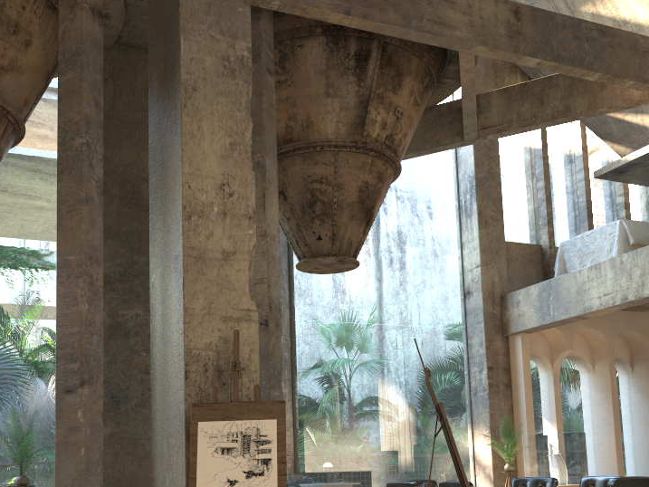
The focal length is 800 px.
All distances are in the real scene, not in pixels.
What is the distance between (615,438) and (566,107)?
623 centimetres

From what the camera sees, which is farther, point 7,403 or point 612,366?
point 7,403

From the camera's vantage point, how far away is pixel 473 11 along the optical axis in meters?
9.56

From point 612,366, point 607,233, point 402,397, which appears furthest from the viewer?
point 402,397

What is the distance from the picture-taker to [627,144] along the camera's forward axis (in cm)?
1480

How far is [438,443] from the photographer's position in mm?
50288

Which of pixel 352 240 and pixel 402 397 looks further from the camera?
pixel 402 397

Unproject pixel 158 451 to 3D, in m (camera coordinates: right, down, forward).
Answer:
(-1.41, 1.75, 6.55)

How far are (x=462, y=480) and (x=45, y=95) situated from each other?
4114cm

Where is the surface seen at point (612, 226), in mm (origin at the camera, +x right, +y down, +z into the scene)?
(4523, -233, 12966)

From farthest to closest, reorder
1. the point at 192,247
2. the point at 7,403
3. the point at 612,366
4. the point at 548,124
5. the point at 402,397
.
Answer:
the point at 402,397 → the point at 7,403 → the point at 612,366 → the point at 548,124 → the point at 192,247

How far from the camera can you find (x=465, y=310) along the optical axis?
47.3 ft

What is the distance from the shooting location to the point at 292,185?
9968 mm

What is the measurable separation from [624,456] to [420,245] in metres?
20.6

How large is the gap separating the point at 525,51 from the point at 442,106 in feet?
8.39

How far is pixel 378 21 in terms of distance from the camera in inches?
351

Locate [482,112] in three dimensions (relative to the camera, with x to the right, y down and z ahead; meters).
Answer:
(2.25, -1.82, 11.92)

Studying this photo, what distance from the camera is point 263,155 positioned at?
8.51m

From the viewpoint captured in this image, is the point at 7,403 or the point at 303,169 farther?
the point at 7,403

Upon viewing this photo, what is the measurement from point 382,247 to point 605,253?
1745 inches

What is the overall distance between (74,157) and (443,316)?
52525 mm

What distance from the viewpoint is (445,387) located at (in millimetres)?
54262

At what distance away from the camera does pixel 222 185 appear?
21.7 ft
